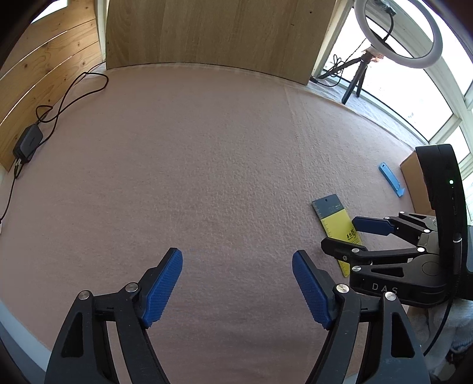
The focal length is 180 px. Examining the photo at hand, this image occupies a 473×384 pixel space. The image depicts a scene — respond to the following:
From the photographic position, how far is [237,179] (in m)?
0.200

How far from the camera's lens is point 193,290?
140mm

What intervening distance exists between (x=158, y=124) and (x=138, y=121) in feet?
0.119

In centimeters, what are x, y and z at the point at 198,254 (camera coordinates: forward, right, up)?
(15.6, -3.5, -4.7)

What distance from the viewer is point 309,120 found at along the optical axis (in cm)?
28.8

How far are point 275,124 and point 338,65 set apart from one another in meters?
0.386

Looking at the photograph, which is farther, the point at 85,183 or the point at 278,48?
the point at 278,48

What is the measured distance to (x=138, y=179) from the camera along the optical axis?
0.585 feet

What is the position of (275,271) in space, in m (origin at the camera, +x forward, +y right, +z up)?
(0.160, 0.036, -0.066)

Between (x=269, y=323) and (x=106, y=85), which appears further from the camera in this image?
(x=106, y=85)

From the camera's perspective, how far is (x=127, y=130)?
0.207m

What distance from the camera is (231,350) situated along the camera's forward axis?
0.119m

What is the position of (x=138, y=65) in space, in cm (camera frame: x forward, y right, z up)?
(31.8, -25.7, 35.4)

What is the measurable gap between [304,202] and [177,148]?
16.4cm

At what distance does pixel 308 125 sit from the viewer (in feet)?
0.917

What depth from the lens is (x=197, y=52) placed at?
0.317 metres

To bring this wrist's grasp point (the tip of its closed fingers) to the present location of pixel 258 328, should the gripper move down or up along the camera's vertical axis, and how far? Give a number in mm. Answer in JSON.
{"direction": "down", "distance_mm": 78}

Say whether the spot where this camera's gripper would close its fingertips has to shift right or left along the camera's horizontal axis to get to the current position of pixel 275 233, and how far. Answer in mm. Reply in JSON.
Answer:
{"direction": "right", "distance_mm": 38}

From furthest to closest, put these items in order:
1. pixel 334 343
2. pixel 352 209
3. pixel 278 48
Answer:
pixel 278 48
pixel 352 209
pixel 334 343

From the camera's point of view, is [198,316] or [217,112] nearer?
[198,316]

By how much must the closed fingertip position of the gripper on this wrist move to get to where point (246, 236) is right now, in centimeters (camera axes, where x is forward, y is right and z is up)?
(4.2, 0.9, 0.1)

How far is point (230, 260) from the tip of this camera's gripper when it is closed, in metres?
0.034

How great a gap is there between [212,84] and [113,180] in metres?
0.251

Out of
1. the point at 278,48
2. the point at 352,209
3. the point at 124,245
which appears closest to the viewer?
the point at 124,245

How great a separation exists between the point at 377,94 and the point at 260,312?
2.696ft

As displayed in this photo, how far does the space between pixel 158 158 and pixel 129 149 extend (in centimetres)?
4.6

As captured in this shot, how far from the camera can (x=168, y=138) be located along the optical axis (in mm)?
210
